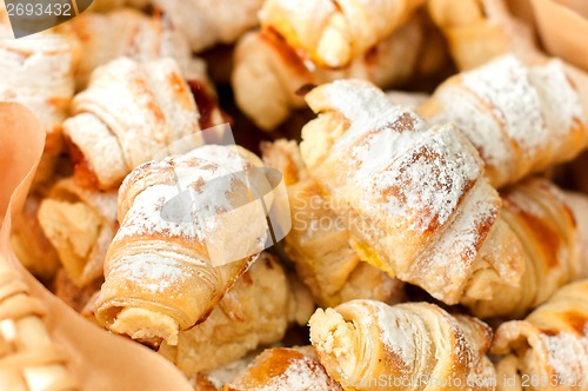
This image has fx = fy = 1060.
I'd like the distance from the camera to the croissant located at (408, 193). Give it in inches. Just the number. 11.2
Estimate the croissant located at (408, 193)'s real width, not how big it looks in the image. Give it in inches. Just the number. 1.7
What is the longest measurement of the croissant located at (408, 193)? Give it in inches. Just the number. 3.0
